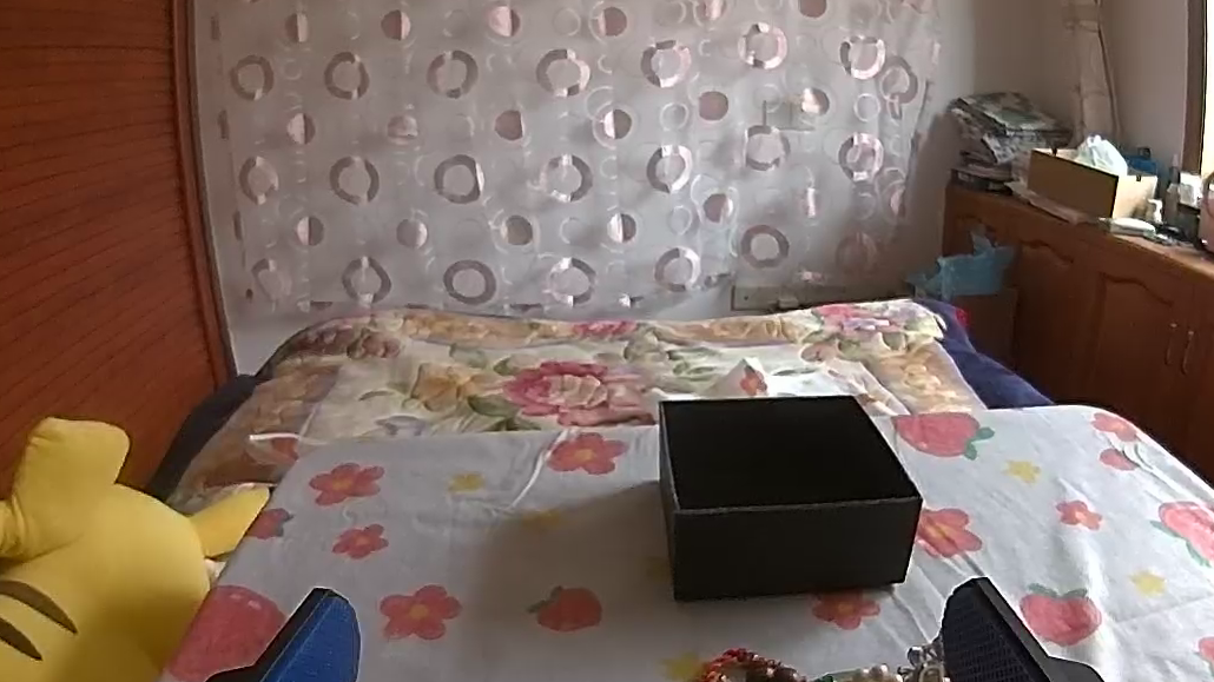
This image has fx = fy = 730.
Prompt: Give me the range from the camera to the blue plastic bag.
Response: 190.4 cm.

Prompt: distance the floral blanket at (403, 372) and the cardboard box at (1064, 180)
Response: 172.1 cm.

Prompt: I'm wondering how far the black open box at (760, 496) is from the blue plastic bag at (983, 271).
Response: 173.5 cm.

